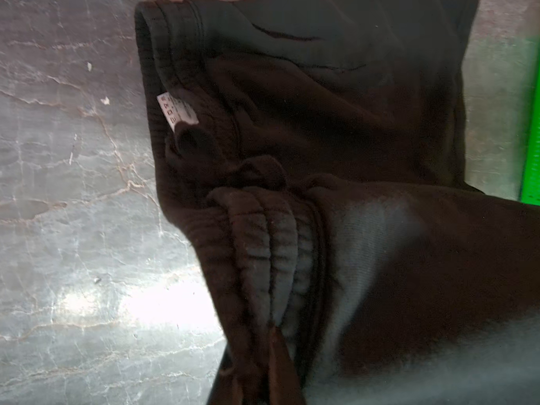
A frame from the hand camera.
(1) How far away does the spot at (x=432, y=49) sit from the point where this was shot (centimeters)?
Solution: The image puts the spot at (x=432, y=49) at a depth of 36 centimeters.
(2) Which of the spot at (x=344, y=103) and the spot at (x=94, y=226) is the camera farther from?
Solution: In terms of distance to the camera, between the spot at (x=344, y=103) and the spot at (x=94, y=226) the larger belongs to the spot at (x=344, y=103).
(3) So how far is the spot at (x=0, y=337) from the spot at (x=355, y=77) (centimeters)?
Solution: The vector from the spot at (x=0, y=337) to the spot at (x=355, y=77) has a length of 42 centimeters.
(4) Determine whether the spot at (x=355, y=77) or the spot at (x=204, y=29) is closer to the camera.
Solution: Of the spot at (x=355, y=77) and the spot at (x=204, y=29), the lower depth value goes to the spot at (x=204, y=29).
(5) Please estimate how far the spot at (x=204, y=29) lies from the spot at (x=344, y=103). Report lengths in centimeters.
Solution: distance from the spot at (x=204, y=29) to the spot at (x=344, y=103) is roughly 16 centimeters
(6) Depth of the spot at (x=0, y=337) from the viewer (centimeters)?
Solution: The spot at (x=0, y=337) is at a depth of 22 centimeters.
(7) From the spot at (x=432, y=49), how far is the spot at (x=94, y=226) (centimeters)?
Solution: Going straight from the spot at (x=432, y=49) to the spot at (x=94, y=226) covers 45 centimeters.
